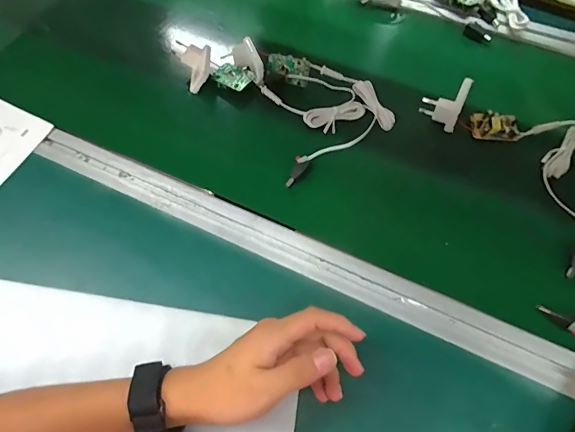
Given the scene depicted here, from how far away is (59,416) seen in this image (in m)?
0.28

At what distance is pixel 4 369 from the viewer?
1.142ft

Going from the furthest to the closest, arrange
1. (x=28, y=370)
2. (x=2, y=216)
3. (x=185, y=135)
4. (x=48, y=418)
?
1. (x=185, y=135)
2. (x=2, y=216)
3. (x=28, y=370)
4. (x=48, y=418)

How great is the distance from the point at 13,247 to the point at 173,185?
0.20 meters

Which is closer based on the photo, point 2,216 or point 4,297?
point 4,297

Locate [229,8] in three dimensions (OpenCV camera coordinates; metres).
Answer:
(-0.150, -0.539, 0.981)

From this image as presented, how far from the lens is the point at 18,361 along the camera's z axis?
352 millimetres

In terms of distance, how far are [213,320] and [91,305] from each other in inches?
4.93

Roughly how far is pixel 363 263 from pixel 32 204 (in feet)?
1.27

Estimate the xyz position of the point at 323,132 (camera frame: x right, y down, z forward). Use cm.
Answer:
(4.5, -10.5, 47.8)

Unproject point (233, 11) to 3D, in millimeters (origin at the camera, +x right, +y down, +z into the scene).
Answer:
(-143, -537, 990)

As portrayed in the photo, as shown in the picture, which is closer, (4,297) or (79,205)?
(4,297)

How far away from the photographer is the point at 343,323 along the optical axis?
0.986 feet

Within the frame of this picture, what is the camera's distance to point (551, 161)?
44.4 cm

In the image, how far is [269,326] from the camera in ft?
1.00

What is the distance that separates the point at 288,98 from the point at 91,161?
0.26 metres

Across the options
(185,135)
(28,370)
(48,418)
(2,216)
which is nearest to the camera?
(48,418)

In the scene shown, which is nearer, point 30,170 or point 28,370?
point 28,370

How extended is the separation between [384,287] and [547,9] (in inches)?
19.09

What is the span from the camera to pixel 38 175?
0.45m

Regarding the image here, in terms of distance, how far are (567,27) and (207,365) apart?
2.108ft

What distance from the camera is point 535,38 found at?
0.53 meters

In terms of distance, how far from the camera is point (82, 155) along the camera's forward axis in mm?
463
